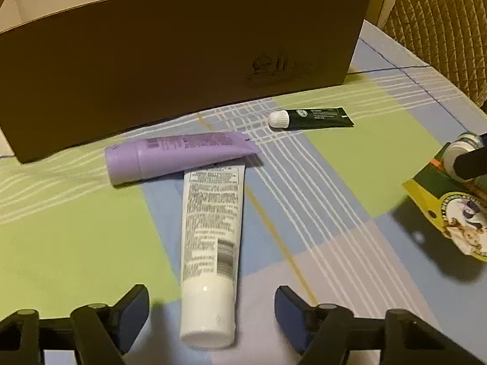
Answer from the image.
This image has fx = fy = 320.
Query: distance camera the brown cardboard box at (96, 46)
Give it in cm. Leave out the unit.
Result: 19.2
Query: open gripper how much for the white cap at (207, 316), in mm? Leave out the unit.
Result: 27
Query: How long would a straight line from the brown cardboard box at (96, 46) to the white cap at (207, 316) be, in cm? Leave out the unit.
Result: 18.6
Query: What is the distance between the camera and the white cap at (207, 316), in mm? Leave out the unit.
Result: 150
